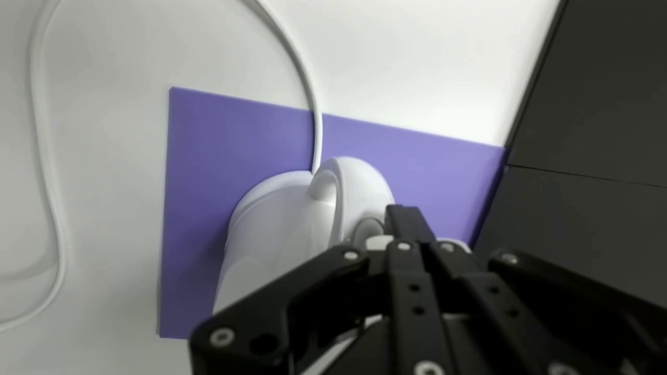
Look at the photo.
i need the depth for point <163, 317>
(in meters) Answer in JSON.

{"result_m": 0.384}

Is point <204, 23> nearer the camera than point <606, 95> is? Answer in JSON.

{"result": true}

Point <631, 67> and point <116, 88>: distance (meters)? Answer in JSON.

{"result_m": 0.421}

Checking: how far is point <631, 67> from my camera right now (meters)? Answer in JSON.

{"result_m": 0.326}

